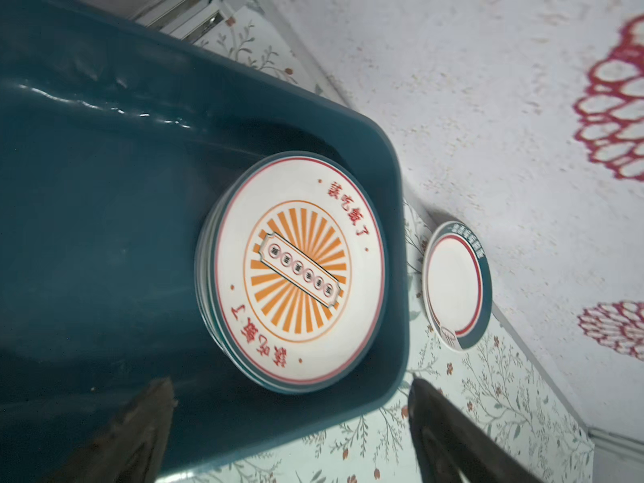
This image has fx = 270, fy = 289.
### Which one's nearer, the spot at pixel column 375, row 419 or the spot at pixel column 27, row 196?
Going with the spot at pixel column 27, row 196.

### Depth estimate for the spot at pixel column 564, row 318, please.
53.3 cm from the camera.

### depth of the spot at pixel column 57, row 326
About 16.4 cm from the camera.

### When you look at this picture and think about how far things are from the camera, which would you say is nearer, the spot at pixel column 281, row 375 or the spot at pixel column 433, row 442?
The spot at pixel column 433, row 442, it seems.

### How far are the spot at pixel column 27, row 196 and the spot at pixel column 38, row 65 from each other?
Straight line: 8.0 cm.

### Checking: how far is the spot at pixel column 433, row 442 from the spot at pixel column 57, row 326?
Around 22.8 cm, point to point.

